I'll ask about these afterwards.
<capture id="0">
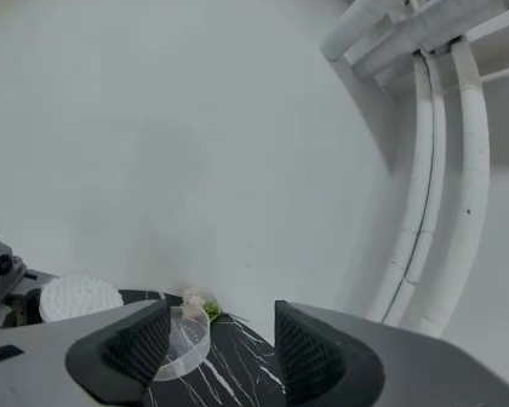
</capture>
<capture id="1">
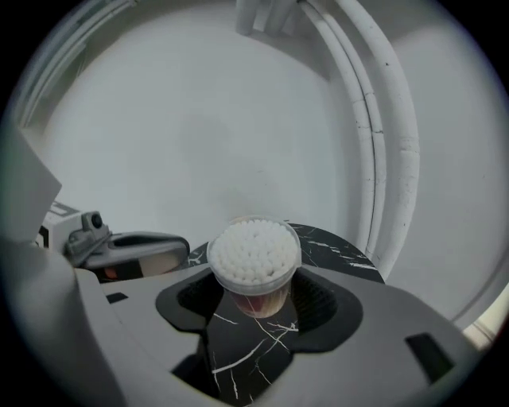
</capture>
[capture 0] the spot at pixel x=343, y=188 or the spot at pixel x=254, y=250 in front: spot at pixel x=254, y=250
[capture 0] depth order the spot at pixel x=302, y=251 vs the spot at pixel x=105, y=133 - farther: spot at pixel x=302, y=251
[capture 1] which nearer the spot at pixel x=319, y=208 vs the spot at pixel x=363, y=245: spot at pixel x=363, y=245
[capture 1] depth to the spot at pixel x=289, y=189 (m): 0.726
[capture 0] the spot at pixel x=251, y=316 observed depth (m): 0.770
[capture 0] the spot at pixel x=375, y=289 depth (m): 0.820
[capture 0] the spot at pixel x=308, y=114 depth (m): 0.796
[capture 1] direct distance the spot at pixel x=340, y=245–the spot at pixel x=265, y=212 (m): 0.446
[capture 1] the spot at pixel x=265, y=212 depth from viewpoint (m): 0.731
